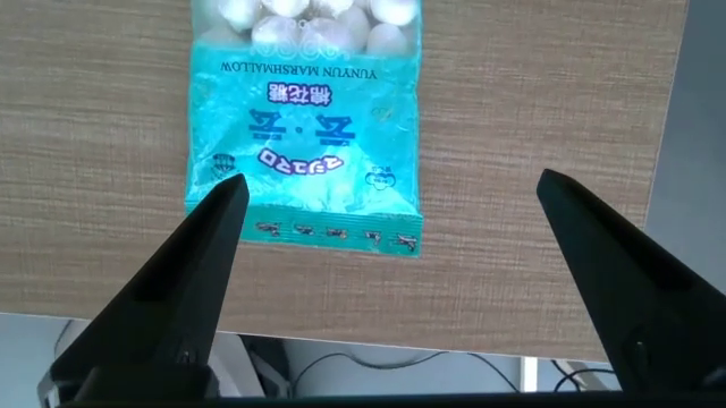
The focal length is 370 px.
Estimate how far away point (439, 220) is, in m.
0.233
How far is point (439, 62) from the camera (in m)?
0.224
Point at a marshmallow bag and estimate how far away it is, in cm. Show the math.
Pixel: (303, 102)
Edges: (190, 128), (418, 128)
Apparent size = 418 - 190 = 228 px
Real size: about 12.4 cm
Depth = focal length * real size / apparent size = 370 * 12.4 / 228 = 20.1 cm
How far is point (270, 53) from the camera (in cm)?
18.8
